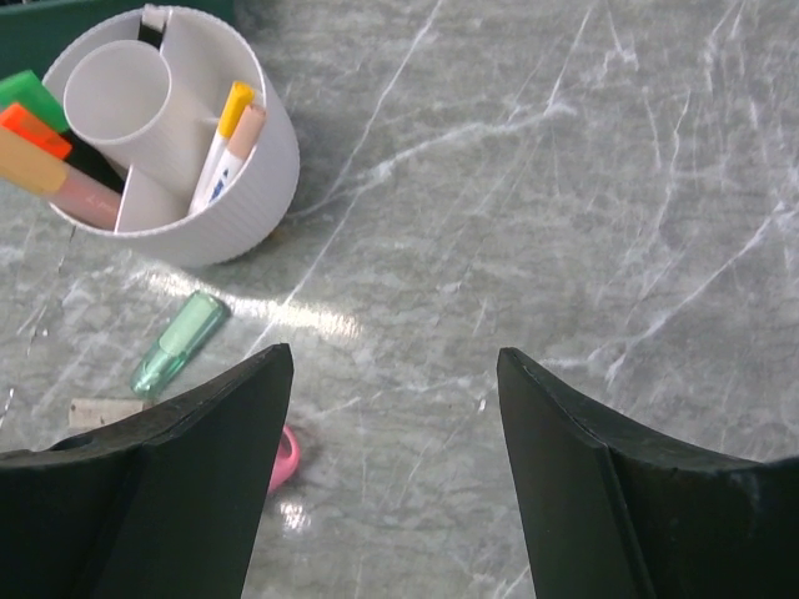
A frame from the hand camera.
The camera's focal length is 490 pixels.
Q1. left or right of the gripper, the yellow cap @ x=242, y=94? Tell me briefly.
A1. For the yellow cap @ x=242, y=94, it's left.

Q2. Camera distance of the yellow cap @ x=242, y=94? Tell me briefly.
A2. Approximately 25.9 centimetres.

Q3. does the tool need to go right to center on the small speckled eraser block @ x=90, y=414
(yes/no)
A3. no

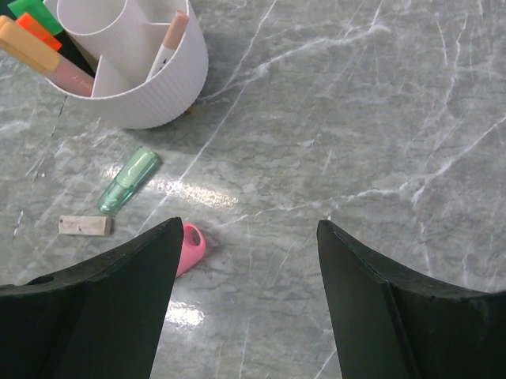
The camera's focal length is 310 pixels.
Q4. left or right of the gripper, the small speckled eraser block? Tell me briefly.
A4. For the small speckled eraser block, it's left.

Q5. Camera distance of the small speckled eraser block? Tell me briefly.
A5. Approximately 33.1 centimetres.

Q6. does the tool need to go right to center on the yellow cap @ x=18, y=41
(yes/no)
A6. no

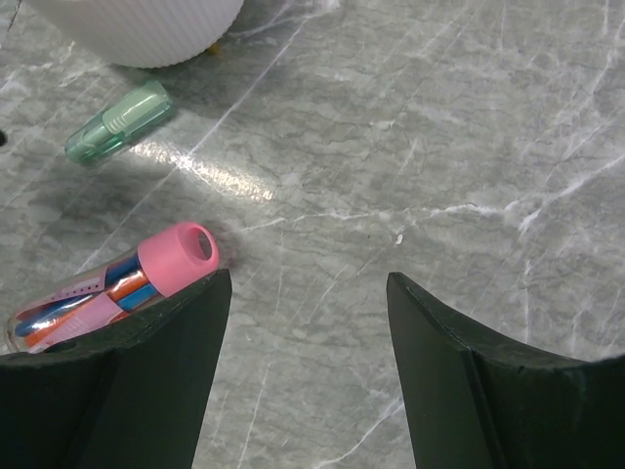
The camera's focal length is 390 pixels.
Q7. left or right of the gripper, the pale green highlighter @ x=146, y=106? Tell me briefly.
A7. For the pale green highlighter, it's left.

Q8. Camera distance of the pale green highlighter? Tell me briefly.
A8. Approximately 27.2 centimetres.

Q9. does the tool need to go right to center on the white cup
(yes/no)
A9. no

